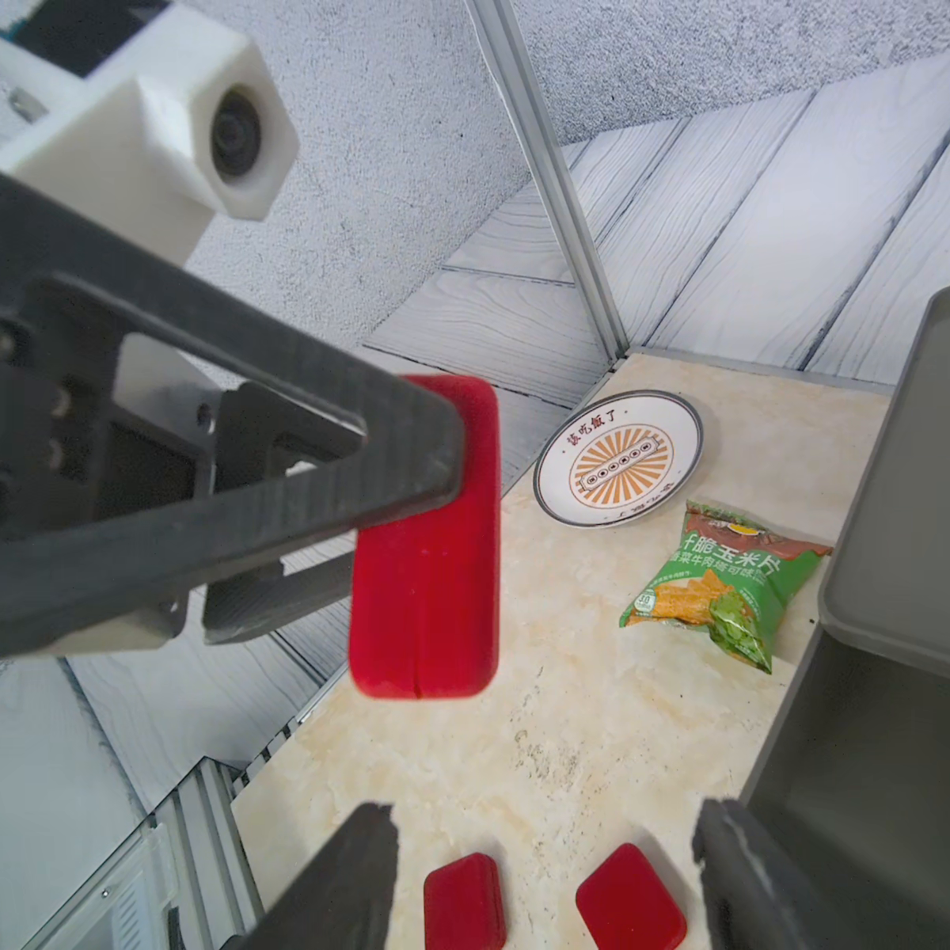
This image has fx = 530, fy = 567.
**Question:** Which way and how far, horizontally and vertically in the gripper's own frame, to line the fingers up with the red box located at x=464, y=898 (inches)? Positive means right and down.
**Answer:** -2.4, 12.4

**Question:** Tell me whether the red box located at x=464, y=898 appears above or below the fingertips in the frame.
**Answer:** below

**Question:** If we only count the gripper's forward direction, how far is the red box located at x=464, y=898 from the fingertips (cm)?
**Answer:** 15.9

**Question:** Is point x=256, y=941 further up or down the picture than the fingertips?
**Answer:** down

